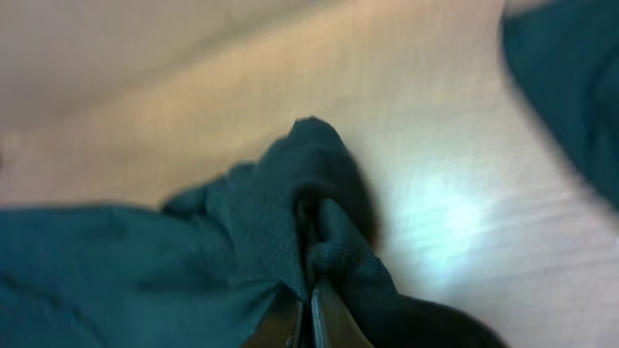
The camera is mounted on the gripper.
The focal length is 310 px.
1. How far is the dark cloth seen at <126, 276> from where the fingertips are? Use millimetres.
273 mm
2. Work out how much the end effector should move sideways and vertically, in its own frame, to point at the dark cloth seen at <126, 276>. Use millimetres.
left by 173 mm, then down by 143 mm
